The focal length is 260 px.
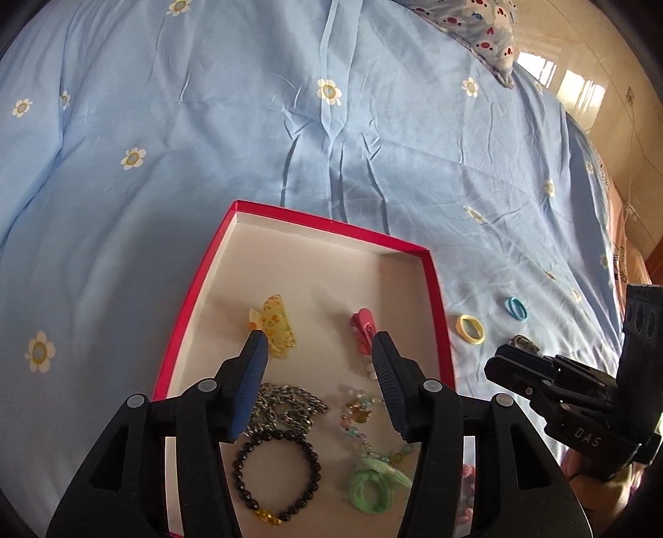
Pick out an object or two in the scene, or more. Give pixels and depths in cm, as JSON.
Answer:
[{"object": "red box", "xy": [199, 289], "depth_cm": 17.8}]

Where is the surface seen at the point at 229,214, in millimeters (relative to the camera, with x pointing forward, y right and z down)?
(221, -82, -53)

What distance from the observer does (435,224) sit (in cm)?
32.6

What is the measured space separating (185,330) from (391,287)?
0.19 m

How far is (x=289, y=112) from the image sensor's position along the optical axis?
33.6cm

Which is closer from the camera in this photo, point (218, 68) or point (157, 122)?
point (218, 68)

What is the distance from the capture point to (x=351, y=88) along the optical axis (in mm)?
339

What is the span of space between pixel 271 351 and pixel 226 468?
0.310 ft

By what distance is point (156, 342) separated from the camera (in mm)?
175

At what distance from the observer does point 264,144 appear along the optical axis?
34.3cm

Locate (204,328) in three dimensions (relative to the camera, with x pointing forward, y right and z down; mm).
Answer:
(179, -88, 43)

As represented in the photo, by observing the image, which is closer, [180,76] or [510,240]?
[180,76]

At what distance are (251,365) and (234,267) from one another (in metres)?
0.14

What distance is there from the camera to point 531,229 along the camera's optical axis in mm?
422

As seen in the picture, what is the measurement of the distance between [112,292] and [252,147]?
0.27 metres

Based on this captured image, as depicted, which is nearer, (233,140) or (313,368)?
(313,368)

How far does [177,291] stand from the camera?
0.21m

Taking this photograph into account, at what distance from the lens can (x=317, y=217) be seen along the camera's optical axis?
0.805 ft
